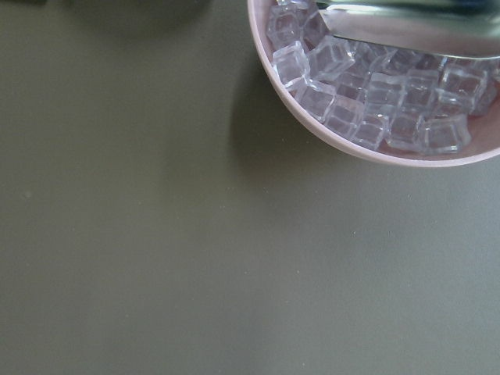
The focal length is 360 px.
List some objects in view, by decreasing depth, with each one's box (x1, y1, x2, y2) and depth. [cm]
1. clear ice cube: [324, 95, 364, 139]; 25.5 cm
2. clear ice cube: [295, 81, 336, 123]; 25.5 cm
3. clear ice cube: [352, 115, 388, 150]; 25.4 cm
4. clear ice cube: [334, 70, 366, 102]; 25.3 cm
5. clear ice cube: [266, 4, 301, 50]; 25.2 cm
6. clear ice cube: [366, 73, 406, 107]; 25.1 cm
7. clear ice cube: [302, 5, 329, 48]; 25.1 cm
8. clear ice cube: [307, 35, 355, 83]; 25.0 cm
9. clear ice cube: [386, 111, 423, 152]; 24.8 cm
10. clear ice cube: [381, 49, 423, 75]; 24.7 cm
11. clear ice cube: [402, 69, 439, 113]; 24.5 cm
12. clear ice cube: [272, 41, 310, 91]; 24.5 cm
13. clear ice cube: [416, 54, 448, 72]; 24.2 cm
14. clear ice cube: [429, 91, 468, 118]; 24.1 cm
15. clear ice cube: [470, 80, 498, 116]; 24.0 cm
16. clear ice cube: [419, 115, 471, 155]; 24.0 cm
17. clear ice cube: [439, 64, 488, 111]; 23.9 cm
18. pink bowl: [248, 0, 500, 167]; 23.1 cm
19. shiny metal scoop: [316, 0, 500, 59]; 21.2 cm

